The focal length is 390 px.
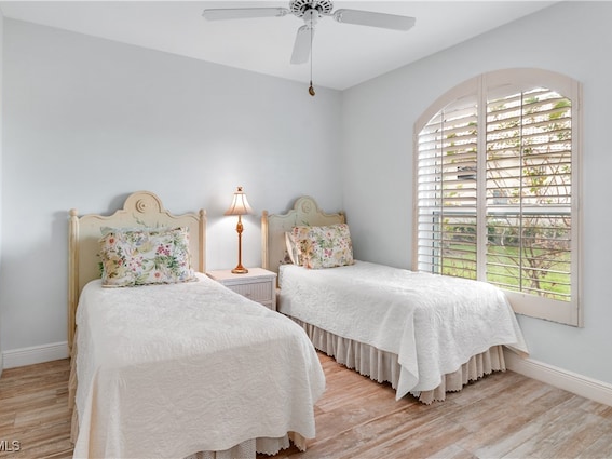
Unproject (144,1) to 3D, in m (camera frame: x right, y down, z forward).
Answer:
(-1.11, -1.56, 2.61)

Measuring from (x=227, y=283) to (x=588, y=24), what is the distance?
10.5 ft

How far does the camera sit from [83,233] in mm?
3073

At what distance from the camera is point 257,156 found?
400 centimetres

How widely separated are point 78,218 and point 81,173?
1.24 ft

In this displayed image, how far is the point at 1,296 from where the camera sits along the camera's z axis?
9.29ft

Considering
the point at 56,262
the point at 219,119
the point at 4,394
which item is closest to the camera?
the point at 4,394

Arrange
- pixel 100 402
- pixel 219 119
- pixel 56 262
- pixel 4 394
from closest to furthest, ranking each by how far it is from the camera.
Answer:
1. pixel 100 402
2. pixel 4 394
3. pixel 56 262
4. pixel 219 119

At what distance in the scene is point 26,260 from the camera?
292 cm

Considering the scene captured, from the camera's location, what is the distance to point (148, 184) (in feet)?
11.1

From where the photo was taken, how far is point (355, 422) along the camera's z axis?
7.40 feet

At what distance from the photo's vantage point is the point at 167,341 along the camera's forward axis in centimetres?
169

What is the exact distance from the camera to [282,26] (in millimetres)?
2972

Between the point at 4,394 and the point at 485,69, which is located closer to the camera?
the point at 4,394

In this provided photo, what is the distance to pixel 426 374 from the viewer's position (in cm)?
242

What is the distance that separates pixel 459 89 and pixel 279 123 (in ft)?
5.85

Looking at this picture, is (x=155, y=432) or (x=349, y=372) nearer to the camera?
(x=155, y=432)

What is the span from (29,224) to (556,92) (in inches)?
156

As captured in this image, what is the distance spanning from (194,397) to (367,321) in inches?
59.6

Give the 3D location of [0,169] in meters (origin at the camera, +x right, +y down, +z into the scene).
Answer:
(-2.25, -0.45, 2.77)

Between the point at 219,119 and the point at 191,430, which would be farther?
the point at 219,119

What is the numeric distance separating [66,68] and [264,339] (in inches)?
110

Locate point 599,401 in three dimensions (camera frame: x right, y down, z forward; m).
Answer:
(1.86, 1.09, 2.53)
